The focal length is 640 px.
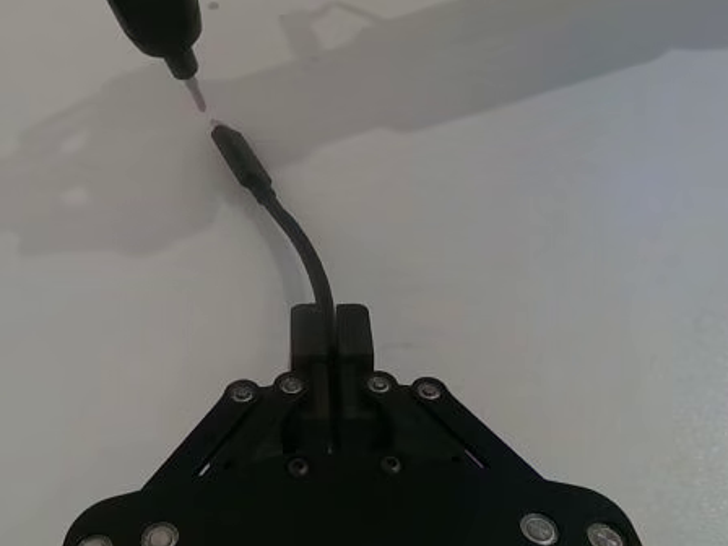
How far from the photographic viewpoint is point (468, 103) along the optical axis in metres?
0.244

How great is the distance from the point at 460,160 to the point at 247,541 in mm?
165

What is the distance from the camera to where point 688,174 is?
0.713ft

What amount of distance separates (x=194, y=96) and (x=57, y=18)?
116mm

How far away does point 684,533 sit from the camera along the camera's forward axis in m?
0.166

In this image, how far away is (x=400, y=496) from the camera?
4.30 inches

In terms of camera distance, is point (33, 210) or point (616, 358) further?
point (33, 210)

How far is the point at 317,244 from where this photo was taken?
8.77 inches

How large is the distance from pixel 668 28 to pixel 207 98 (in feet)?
0.599

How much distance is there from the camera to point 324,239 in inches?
8.79

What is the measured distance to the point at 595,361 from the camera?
0.625 ft

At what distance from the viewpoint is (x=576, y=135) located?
23.0 cm

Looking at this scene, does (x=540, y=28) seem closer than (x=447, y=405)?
No

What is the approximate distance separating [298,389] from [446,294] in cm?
7.5

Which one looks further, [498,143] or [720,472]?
[498,143]

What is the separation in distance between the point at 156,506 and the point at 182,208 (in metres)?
0.158

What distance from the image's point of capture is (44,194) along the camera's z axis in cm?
26.0

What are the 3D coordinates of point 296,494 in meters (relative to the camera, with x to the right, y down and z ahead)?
(-0.012, 0.038, 0.108)

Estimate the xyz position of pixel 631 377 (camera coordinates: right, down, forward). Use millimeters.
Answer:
(75, 30, 187)

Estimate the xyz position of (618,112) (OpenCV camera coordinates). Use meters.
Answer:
(0.089, -0.056, 0.233)

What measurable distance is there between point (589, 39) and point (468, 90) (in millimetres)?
50
